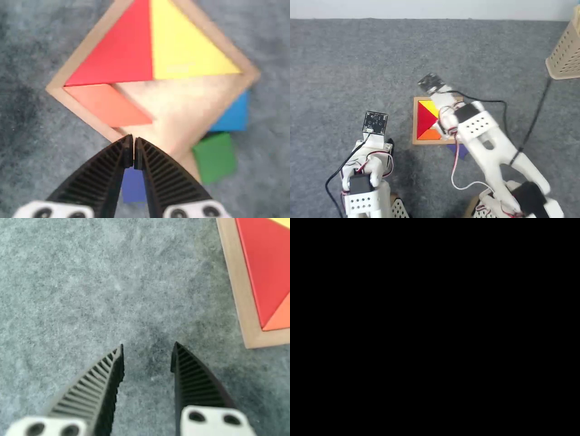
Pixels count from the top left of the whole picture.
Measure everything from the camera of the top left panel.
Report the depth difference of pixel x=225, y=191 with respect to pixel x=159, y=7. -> 3.9 centimetres
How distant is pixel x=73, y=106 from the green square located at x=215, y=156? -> 12.7 centimetres
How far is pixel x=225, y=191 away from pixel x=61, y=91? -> 17.4 centimetres
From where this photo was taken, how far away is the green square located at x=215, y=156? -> 17.9 centimetres
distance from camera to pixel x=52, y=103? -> 17.6 centimetres
